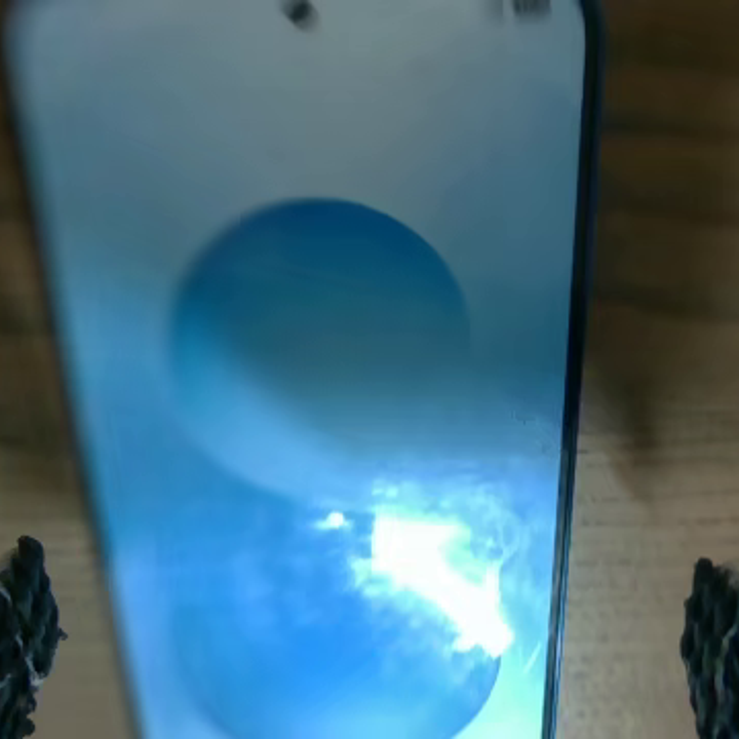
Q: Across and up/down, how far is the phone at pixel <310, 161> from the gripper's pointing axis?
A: left: 0.8 centimeters, then up: 5.7 centimeters
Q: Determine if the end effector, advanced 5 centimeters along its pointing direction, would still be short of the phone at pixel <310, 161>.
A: no
